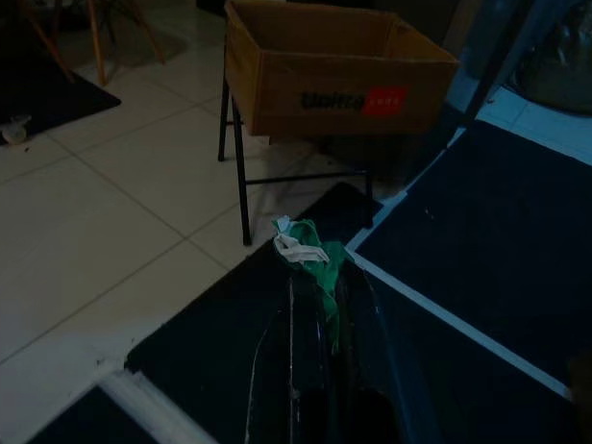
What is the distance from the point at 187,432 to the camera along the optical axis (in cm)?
70.8

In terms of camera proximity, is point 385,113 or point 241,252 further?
point 241,252

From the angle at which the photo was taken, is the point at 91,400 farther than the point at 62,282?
No

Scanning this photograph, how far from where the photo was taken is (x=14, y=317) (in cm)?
84.9

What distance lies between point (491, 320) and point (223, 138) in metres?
0.932

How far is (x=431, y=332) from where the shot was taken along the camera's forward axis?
94.7 centimetres

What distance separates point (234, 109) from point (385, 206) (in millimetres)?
588

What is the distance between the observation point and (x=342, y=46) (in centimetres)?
100.3

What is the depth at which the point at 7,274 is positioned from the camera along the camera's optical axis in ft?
3.012

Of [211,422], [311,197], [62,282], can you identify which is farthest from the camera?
[311,197]

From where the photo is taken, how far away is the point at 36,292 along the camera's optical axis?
0.894 metres

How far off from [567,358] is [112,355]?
3.420 feet

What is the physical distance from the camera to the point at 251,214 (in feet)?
3.834

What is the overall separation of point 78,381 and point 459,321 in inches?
34.00

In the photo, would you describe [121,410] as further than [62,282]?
No

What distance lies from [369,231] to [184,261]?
0.543 m

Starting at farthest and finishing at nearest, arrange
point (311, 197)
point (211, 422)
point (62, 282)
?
point (311, 197)
point (62, 282)
point (211, 422)

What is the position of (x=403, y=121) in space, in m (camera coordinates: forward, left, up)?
(0.866, -0.237, 0.222)

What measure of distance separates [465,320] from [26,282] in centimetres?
106.1

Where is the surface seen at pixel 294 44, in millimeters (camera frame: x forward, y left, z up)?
(962, 3, 437)

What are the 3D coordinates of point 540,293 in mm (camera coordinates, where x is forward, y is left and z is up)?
(1092, -678, -198)

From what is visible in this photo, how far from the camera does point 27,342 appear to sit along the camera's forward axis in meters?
0.814

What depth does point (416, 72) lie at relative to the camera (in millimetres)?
785
